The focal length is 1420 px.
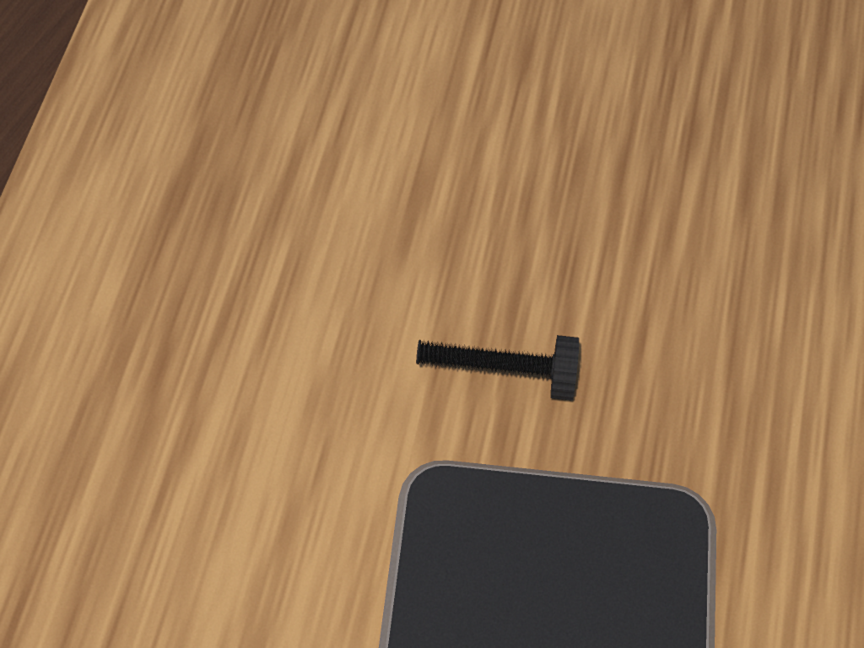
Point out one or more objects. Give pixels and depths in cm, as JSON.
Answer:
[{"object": "bolt", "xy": [514, 362], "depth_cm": 32.0}]

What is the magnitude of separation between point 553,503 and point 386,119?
11.5 centimetres

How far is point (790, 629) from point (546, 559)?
0.176 ft

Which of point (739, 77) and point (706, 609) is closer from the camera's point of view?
point (706, 609)

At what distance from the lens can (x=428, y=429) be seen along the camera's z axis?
0.322 meters

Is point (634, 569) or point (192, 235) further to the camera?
point (192, 235)

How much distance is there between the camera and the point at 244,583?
304mm

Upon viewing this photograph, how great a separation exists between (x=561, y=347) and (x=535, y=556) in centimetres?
4.8

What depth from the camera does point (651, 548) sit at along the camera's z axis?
300 mm

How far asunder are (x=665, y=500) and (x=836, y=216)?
0.306 ft

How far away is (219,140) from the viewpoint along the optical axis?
1.185ft

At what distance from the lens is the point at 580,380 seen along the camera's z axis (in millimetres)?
328

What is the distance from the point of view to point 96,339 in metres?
0.333

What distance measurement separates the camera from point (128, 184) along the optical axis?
0.355 meters

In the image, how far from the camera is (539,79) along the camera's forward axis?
14.60 inches

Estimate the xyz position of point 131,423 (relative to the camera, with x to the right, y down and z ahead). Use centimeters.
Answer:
(-6.8, 2.3, 32.3)

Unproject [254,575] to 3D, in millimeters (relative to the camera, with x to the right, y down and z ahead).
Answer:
(-38, 54, 305)

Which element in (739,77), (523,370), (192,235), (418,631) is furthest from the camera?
(739,77)
